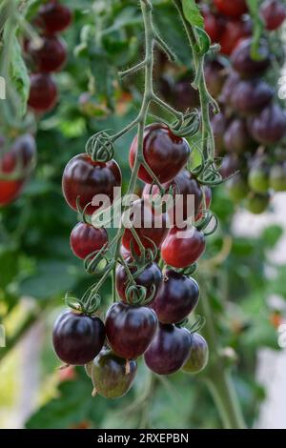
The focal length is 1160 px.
> What gripper opening do I need for the tomato at (90, 181)?
3.2 cm.
> What's the span of the cluster of tomato at (137, 270) along its longest direction?
14.4 cm.
> Grasp planning: width of the dark purple tomato at (161, 153)?
3.2 cm.
> I'd like to know the distance between the tomato at (90, 181) and the dark purple tomato at (161, 153).
4.1 cm.
